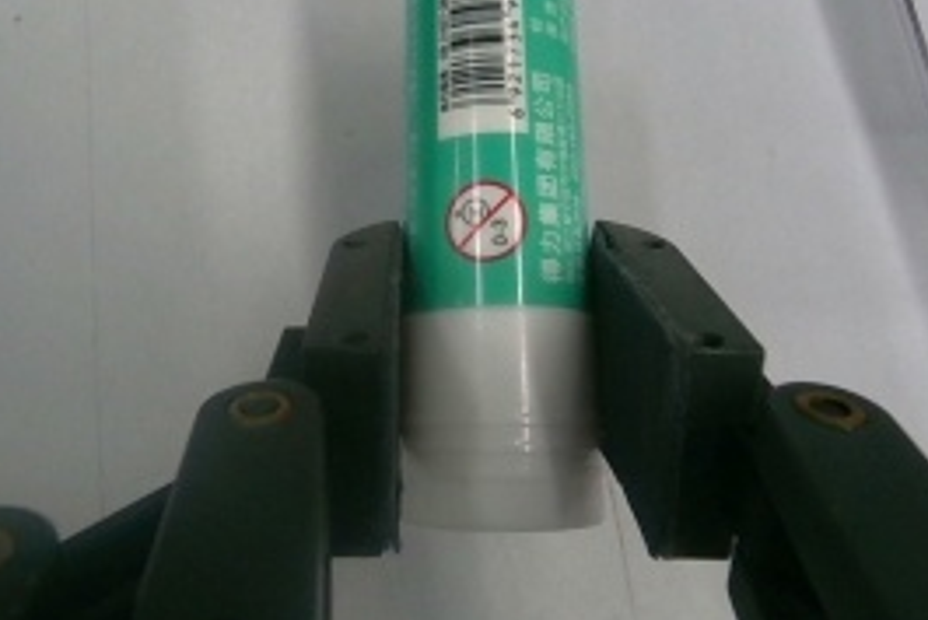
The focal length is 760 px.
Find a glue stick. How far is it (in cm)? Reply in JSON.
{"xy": [499, 429], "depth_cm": 8.4}
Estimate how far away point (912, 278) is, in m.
0.167
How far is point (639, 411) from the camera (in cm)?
8.0
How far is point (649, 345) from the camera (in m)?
0.078
